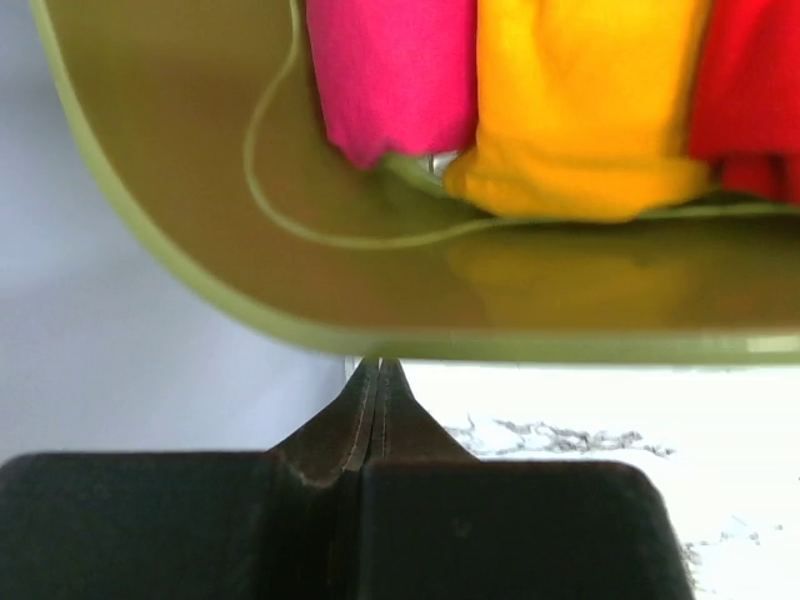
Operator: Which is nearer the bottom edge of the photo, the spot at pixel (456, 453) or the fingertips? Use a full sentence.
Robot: The spot at pixel (456, 453) is nearer the bottom of the photo than the fingertips.
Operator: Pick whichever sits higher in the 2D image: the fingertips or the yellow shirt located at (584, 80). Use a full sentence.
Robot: The yellow shirt located at (584, 80) is higher in the 2D image.
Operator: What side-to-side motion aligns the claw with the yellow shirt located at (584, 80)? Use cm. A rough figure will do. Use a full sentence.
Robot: The off-center distance of the yellow shirt located at (584, 80) from the gripper centerline is 6 cm to the right.
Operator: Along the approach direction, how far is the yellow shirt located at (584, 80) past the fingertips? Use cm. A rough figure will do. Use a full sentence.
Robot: The forward offset of the yellow shirt located at (584, 80) from the gripper's fingertips along the gripper's pointing direction is 6 cm.
